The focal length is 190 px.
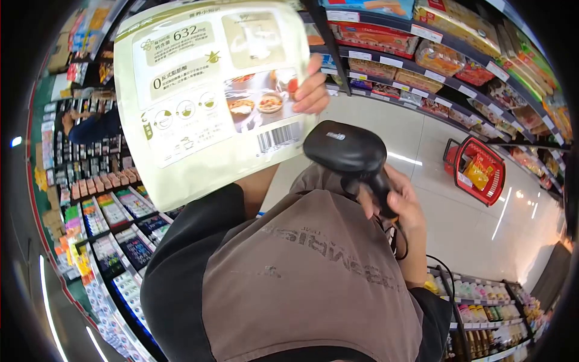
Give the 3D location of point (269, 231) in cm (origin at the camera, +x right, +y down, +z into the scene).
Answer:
(-3.0, 4.5, 20.9)

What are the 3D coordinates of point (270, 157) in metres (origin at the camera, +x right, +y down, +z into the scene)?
(-0.032, -0.046, 0.237)

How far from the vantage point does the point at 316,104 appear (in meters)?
0.235

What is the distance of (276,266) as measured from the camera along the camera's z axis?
0.542ft

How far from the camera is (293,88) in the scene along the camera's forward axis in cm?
22.1

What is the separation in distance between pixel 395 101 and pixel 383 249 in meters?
1.139

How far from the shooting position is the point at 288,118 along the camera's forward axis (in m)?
0.232

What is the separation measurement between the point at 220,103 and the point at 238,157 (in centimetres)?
6.8

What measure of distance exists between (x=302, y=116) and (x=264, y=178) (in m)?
0.138

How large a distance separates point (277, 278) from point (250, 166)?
0.137 metres

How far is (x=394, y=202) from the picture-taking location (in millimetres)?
196

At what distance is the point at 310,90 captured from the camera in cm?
22.2

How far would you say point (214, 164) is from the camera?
20.0 centimetres

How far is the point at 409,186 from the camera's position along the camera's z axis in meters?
0.228

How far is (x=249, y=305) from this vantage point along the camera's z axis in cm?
12.5

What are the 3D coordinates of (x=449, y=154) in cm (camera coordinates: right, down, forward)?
(103.1, -26.1, 90.4)
